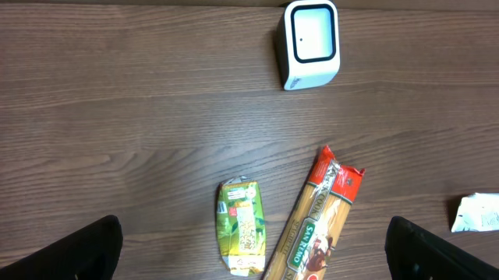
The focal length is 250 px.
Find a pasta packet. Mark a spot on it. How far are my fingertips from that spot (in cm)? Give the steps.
Where the fingertips would meet: at (248, 230), depth ≈ 9.5 cm
Pasta packet: at (314, 225), depth ≈ 38.5 cm
Ahead = object depth - fingertip depth = 38.5 - 9.5 = 29.0 cm
Right of the fingertips ≈ 9.7 cm
Down from the fingertips ≈ 9.6 cm
Total distance = sqrt(ahead^2 + right^2 + down^2) = sqrt(29.0^2 + 9.7^2 + 9.6^2) = 32.1 cm
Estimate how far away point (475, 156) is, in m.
0.503
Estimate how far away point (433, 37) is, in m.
0.526
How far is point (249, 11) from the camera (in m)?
0.461
